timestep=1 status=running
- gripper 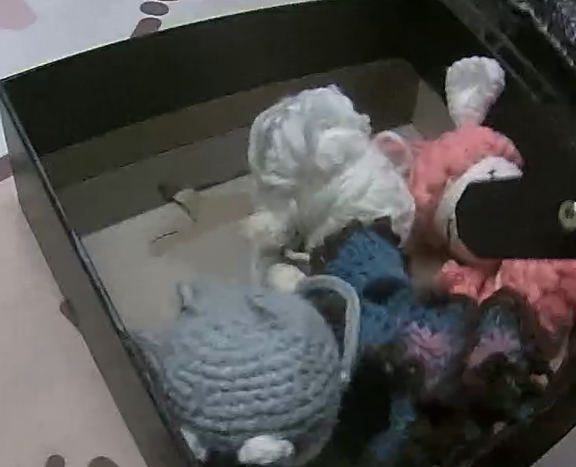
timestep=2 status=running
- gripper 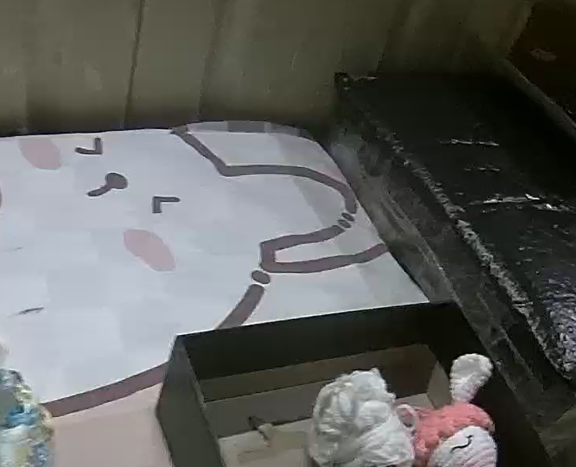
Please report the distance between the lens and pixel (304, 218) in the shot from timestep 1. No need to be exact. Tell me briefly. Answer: Approximately 220 mm.
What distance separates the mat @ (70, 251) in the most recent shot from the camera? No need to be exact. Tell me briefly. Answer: Depth: 403 mm.
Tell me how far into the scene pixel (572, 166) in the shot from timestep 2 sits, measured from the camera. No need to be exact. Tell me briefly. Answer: Somewhere near 578 mm.
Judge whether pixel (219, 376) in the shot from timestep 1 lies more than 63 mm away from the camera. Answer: Yes
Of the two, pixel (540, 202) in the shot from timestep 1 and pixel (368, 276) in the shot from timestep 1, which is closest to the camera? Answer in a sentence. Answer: Pixel (540, 202) in the shot from timestep 1 is closer to the camera.
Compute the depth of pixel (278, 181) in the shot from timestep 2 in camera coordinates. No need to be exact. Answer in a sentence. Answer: It's roughly 539 mm from the lens.
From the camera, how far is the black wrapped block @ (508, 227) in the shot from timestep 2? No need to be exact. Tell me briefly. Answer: About 466 mm.
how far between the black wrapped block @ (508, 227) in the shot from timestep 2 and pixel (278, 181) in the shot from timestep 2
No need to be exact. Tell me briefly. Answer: roughly 206 mm
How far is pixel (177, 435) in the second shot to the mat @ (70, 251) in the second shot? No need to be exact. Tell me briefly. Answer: Around 173 mm.
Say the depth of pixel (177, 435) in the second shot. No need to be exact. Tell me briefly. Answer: Roughly 296 mm from the viewpoint.
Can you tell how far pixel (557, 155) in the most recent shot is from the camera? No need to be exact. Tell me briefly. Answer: 581 mm, roughly.
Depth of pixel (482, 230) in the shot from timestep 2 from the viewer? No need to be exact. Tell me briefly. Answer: 456 mm or so.
